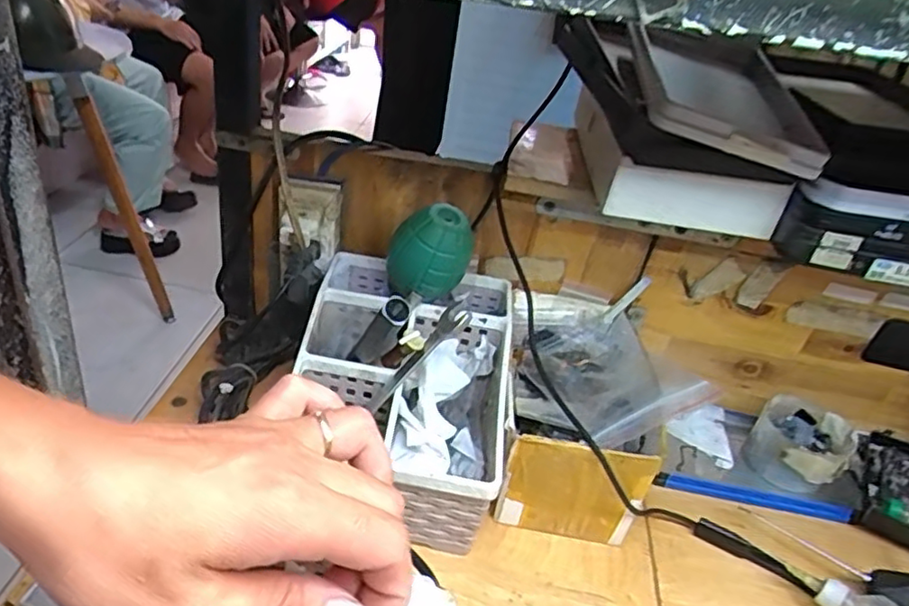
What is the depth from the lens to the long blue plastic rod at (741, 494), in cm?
49.5
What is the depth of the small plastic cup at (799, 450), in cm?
51.8
